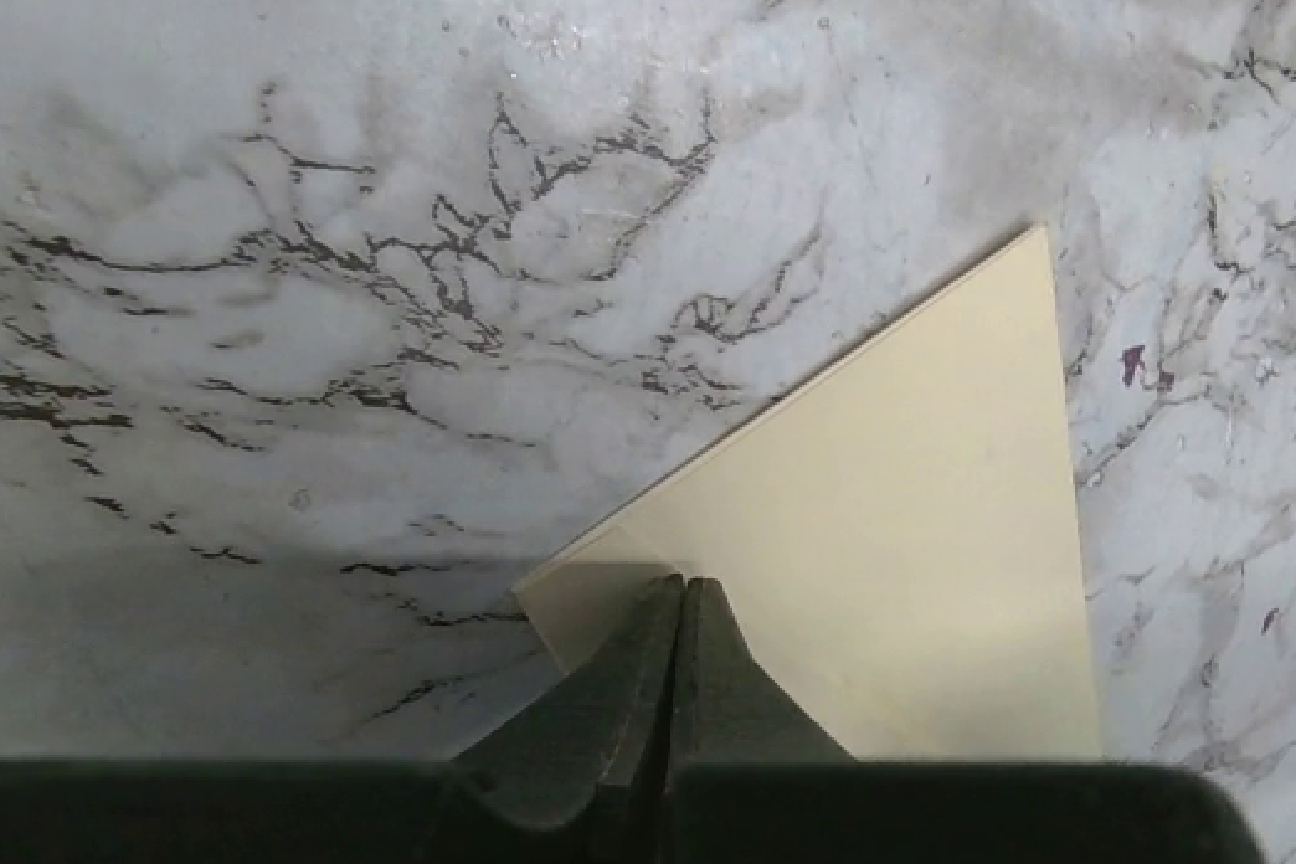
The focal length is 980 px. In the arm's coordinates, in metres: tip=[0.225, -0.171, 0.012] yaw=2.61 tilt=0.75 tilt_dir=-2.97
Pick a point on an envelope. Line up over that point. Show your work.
Envelope: at (919, 540)
Going straight down, the gripper lands at: (666, 587)
Error right in the image ~ 0.055 m
Error up in the image ~ -0.008 m (measured in the arm's xy plane; from this camera angle, the point appears above the landing spot)
Image right, in the arm's axes = (cos(yaw), sin(yaw)) = (cos(2.61), sin(2.61)) = (-0.862, 0.507)
Image up, in the arm's axes = (-sin(yaw), cos(yaw)) = (-0.507, -0.862)
Move = error right * image right + error up * image up = 0.055 * (-0.862, 0.507) + (-0.008) * (-0.507, -0.862) = (-0.043, 0.035) m
Target = tip + move = (0.225, -0.171) + (-0.043, 0.035) = (0.182, -0.136) m
Length of the move = sqrt((-0.043)**2 + 0.035**2) = 0.055 m
Lined up to begin with (within 0.02 m)? 0.055 >= 0.02, so no
